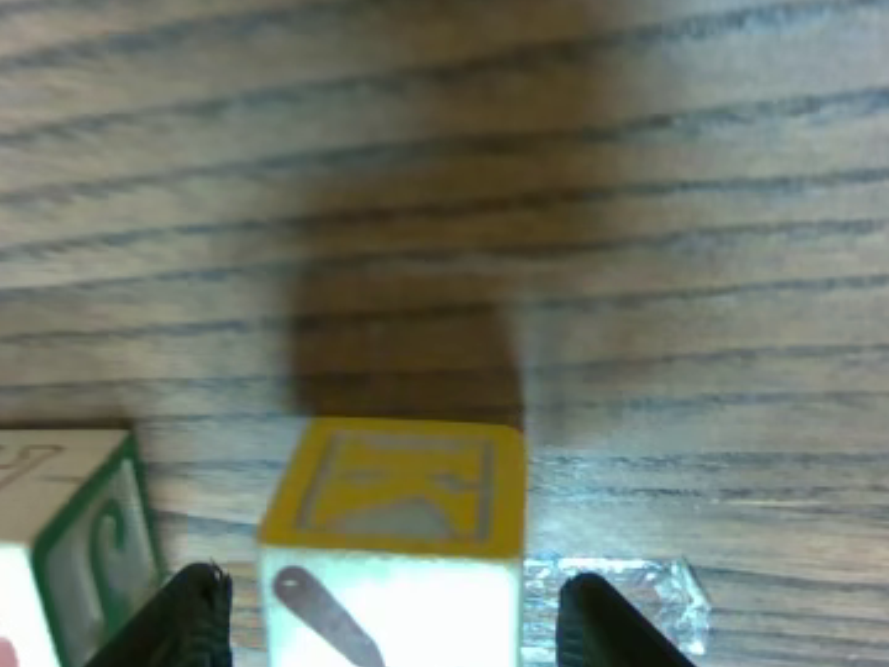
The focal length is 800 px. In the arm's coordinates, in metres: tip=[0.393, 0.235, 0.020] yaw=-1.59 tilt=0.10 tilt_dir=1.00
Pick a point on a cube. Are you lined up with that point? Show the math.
Cube: pixel (393, 517)
Going straight down, the gripper lands at: (416, 612)
Error right in the image ≈ -0.002 m
Error up in the image ≈ 0.011 m
Image right, in the arm's axes = (cos(yaw), sin(yaw)) = (cos(-1.59), sin(-1.59)) = (-0.019, -1.000)
Image up, in the arm's axes = (-sin(yaw), cos(yaw)) = (1.000, -0.019)
Move = error right · image right + error up · image up = -0.002 · (-0.019, -1.000) + 0.011 · (1.000, -0.019) = (0.011, 0.002) m
New position = tip + move = (0.393, 0.235) + (0.011, 0.002) = (0.404, 0.237) m
Length of the move = √(0.011² + 0.002²) = 0.011 m
Lined up (within 0.02 m)? 0.011 < 0.02, so yes
